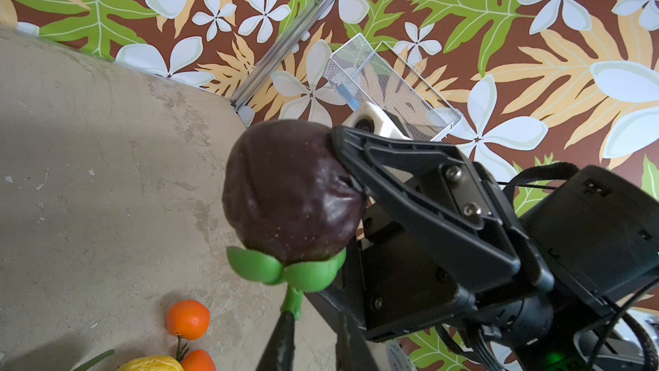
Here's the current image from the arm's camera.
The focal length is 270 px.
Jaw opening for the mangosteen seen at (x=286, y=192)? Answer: 47 mm
